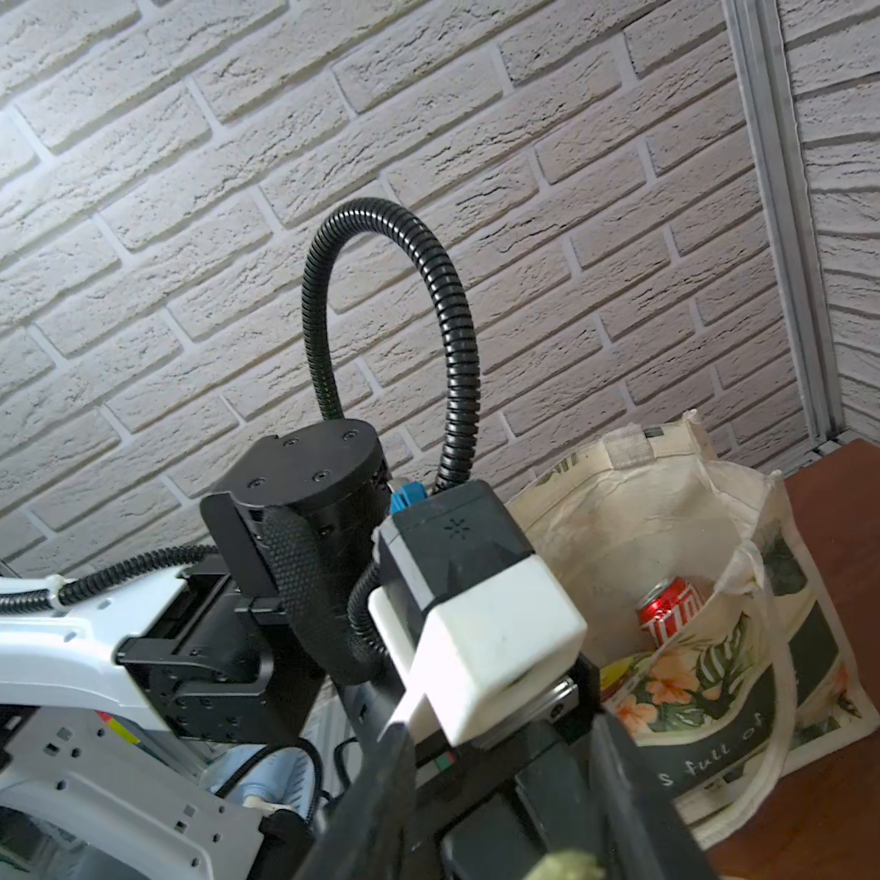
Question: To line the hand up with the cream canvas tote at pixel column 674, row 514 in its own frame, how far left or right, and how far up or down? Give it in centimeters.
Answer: 16.6 cm to the right, 18.1 cm down

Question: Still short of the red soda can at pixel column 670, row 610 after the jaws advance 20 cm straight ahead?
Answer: Yes

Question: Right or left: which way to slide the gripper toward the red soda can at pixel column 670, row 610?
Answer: Right

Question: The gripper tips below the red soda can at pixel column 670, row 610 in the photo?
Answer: Yes

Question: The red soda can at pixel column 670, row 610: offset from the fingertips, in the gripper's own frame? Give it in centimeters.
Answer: 15.6 cm to the right, 24.5 cm down, 29.7 cm forward

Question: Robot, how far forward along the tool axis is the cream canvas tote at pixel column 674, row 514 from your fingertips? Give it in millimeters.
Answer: 348 mm

